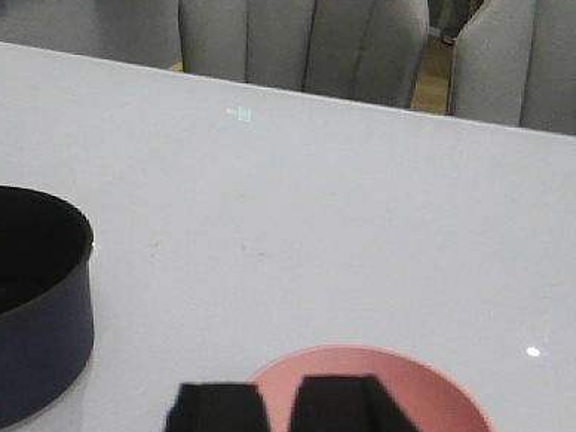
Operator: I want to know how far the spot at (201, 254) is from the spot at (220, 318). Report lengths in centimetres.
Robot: about 8.7 centimetres
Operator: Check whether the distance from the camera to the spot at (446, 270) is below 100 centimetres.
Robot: yep
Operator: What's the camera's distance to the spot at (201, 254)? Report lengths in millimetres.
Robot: about 594 millimetres
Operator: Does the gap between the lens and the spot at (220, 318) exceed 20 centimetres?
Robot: yep
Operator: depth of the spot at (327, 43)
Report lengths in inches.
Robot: about 51.8 inches
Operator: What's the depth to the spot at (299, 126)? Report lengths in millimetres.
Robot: about 837 millimetres
